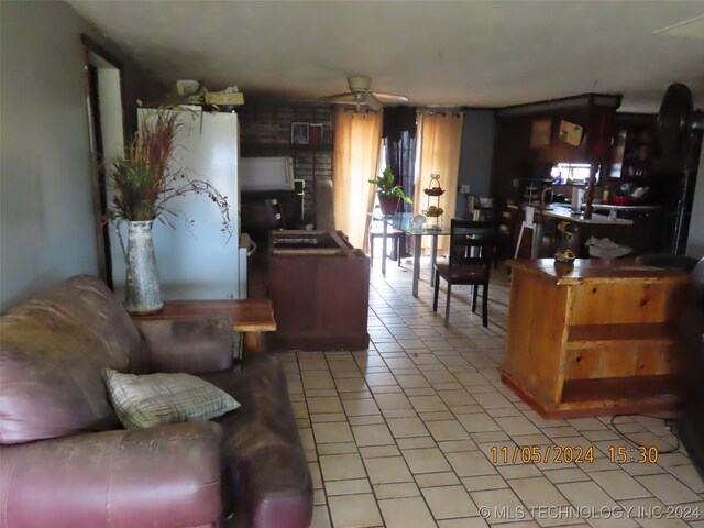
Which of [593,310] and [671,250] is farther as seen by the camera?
[671,250]

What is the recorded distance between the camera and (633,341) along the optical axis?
8.78 ft

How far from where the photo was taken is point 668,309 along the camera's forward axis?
2895 mm

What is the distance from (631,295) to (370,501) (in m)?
1.91

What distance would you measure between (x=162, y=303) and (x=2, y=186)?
3.22 feet

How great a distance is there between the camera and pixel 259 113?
609 cm

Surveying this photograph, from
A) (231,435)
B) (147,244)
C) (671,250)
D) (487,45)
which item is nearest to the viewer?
(231,435)

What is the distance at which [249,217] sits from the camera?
5.54 m

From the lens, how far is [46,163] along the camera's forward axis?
217 centimetres

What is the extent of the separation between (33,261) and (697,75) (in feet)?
14.7

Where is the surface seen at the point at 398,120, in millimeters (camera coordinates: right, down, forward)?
(594, -1825, 6418)

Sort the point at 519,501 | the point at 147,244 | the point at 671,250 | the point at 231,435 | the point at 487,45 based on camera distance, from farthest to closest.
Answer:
1. the point at 671,250
2. the point at 487,45
3. the point at 147,244
4. the point at 519,501
5. the point at 231,435

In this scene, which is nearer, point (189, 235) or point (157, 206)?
point (157, 206)

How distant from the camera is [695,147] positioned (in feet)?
16.4

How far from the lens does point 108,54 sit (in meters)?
3.06

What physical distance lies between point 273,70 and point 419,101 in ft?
7.86

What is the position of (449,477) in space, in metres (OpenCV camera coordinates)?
(0.42, 0.93, 2.20)

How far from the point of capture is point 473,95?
5316 millimetres

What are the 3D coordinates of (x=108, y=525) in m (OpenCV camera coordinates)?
(-0.59, 0.63, 1.22)

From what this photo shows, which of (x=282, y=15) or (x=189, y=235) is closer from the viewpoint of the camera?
(x=282, y=15)

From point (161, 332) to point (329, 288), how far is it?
1.52 m

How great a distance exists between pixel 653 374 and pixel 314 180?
4425 mm

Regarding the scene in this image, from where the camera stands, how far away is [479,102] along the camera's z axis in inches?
238
